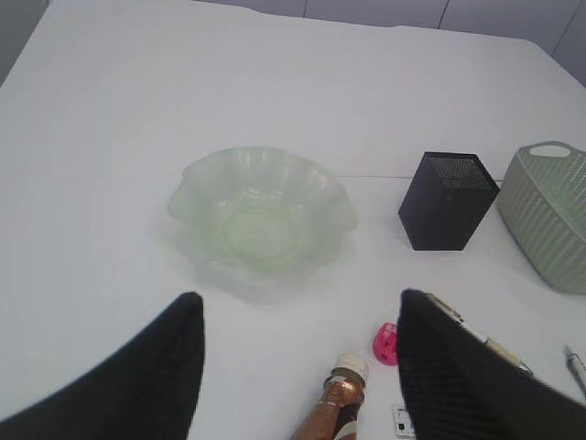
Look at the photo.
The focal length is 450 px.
### Distance of the spot at pixel column 253, row 170 from the lens?
roughly 59.6 centimeters

### Please report the distance between the lens and the spot at pixel column 68, row 403.
roughly 7.0 centimeters

### So which is further, the spot at pixel column 530, row 372 or the spot at pixel column 339, row 191?
the spot at pixel column 339, row 191

### what is distance between the spot at pixel column 530, row 372 and the spot at pixel column 339, row 191
roughly 28.6 centimeters

### Looking at this photo, what's the depth of the spot at pixel column 464, row 62?
roughly 103.4 centimeters

### At what distance from the camera does the spot at pixel column 365, row 274 appear?
roughly 54.2 centimeters

### So how far is the spot at pixel column 68, row 403 from the spot at pixel column 464, row 62?
roughly 111.2 centimeters

